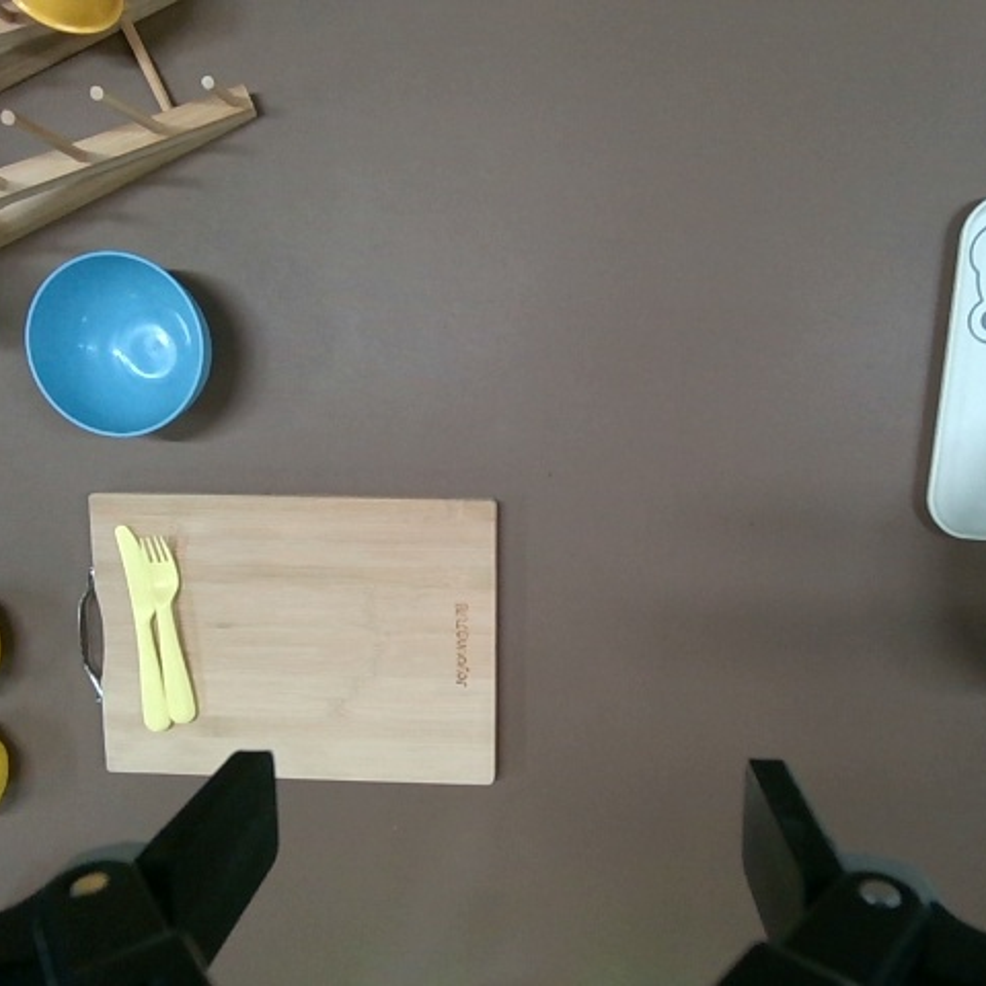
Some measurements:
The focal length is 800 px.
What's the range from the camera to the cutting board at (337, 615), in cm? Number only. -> 64.5
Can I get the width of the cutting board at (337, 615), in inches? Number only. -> 12.7
